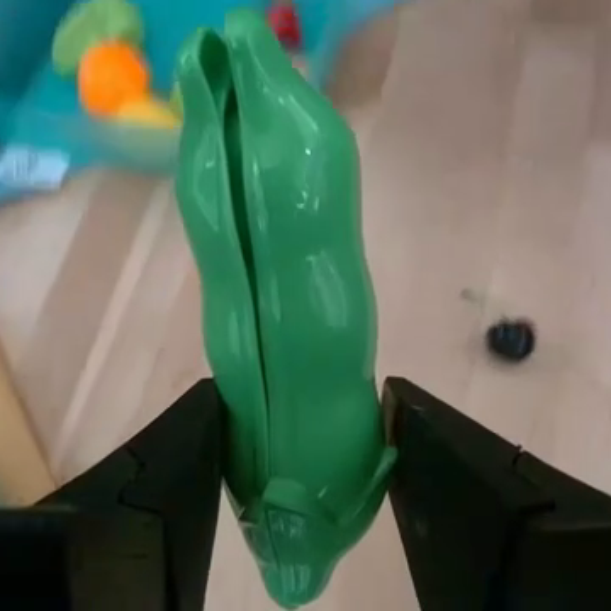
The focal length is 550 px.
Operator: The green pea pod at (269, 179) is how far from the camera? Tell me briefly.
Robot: Approximately 7.6 cm.
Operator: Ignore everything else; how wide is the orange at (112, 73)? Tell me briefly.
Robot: I'd say 5.0 cm.
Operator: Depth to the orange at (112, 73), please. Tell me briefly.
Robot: Somewhere near 37.8 cm.
